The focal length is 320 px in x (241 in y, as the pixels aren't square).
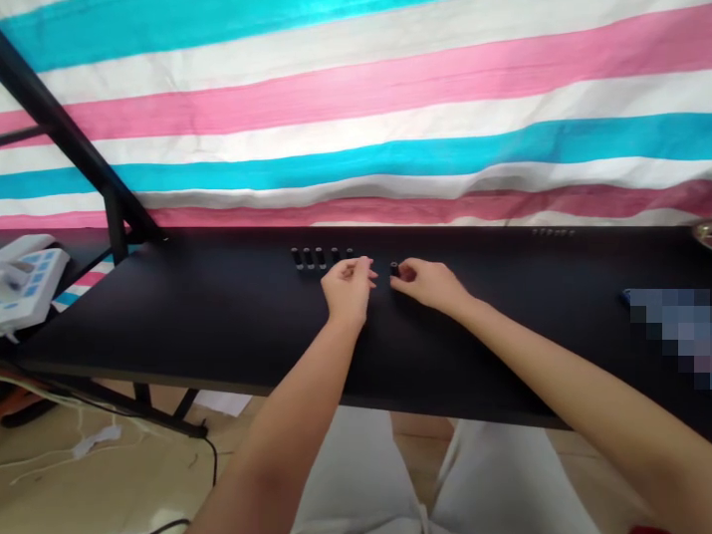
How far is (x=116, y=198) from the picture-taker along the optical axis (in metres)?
0.571

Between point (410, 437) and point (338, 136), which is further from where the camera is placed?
point (410, 437)

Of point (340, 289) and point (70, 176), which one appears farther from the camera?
point (70, 176)

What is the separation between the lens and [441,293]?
38.6 cm

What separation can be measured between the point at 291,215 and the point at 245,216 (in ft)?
0.319

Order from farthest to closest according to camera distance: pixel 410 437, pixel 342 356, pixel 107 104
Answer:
pixel 410 437
pixel 107 104
pixel 342 356

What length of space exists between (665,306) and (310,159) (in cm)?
52.2

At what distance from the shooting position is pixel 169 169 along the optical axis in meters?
0.529

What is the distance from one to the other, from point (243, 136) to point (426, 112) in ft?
0.846

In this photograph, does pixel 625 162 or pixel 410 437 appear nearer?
pixel 625 162

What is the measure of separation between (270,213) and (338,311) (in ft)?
1.100

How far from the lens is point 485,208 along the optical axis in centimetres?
56.4

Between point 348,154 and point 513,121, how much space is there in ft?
0.744

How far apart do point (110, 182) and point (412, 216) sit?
0.572 meters

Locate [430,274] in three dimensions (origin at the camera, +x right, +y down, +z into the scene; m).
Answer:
(0.090, 0.011, 0.396)

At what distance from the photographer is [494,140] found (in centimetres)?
45.2

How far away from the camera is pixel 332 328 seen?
357mm

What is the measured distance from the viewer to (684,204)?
1.740 feet

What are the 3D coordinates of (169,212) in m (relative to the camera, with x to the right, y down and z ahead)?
(-0.404, -0.155, 0.647)

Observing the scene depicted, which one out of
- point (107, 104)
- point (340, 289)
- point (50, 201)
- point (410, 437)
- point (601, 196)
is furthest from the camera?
point (410, 437)

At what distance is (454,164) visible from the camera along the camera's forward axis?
48.7cm

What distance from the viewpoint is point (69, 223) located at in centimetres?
71.3

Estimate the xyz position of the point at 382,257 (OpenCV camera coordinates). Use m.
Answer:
(0.060, -0.031, 0.741)
